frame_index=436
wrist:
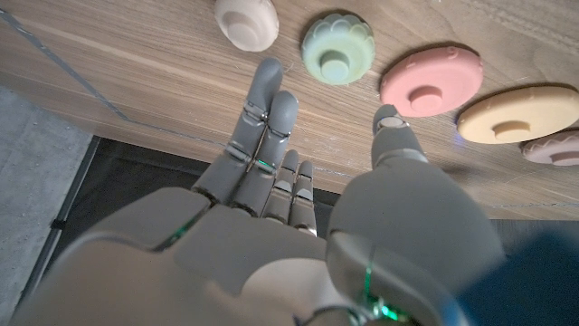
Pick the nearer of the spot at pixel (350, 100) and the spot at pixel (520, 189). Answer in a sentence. The spot at pixel (350, 100) is closer.
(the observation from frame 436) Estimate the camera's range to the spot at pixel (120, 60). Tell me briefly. Maybe 26.3 centimeters.
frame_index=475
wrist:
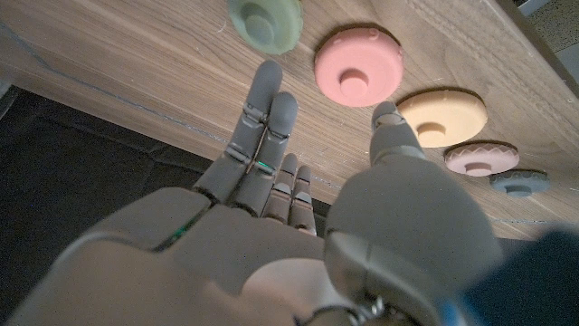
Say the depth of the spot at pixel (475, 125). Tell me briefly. Maybe 21.2 centimeters.
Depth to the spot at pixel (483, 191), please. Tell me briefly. About 38.6 centimeters from the camera.
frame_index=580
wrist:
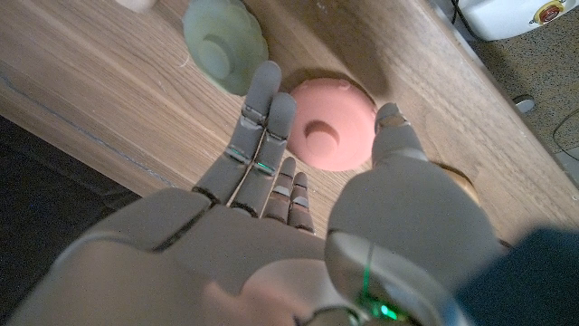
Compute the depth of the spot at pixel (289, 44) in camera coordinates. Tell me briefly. Roughly 14.2 centimeters.
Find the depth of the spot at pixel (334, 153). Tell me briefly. Close to 16.7 centimeters.
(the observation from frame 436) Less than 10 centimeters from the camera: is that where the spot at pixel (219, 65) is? No
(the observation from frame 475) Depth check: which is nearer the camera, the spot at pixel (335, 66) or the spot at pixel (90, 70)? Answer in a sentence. The spot at pixel (335, 66) sits closer.
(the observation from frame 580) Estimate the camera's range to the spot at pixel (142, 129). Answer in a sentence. Its depth is about 30.8 centimeters.
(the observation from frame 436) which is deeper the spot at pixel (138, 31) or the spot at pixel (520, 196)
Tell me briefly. the spot at pixel (520, 196)
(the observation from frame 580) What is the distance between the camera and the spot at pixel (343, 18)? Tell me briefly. 12.1 centimeters.
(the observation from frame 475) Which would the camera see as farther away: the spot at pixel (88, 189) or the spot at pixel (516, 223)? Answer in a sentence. It would be the spot at pixel (88, 189).
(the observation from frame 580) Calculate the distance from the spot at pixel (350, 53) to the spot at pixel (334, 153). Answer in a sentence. It's about 6.7 centimeters.
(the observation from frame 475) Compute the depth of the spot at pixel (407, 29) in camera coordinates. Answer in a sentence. It's about 16.2 centimeters away.
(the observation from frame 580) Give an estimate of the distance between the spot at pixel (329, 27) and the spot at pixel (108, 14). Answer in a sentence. I get 19.8 centimeters.
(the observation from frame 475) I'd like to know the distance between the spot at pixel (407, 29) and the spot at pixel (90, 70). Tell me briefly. ~49.6 centimeters
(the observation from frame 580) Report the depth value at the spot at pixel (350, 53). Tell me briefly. 13.3 centimeters from the camera.
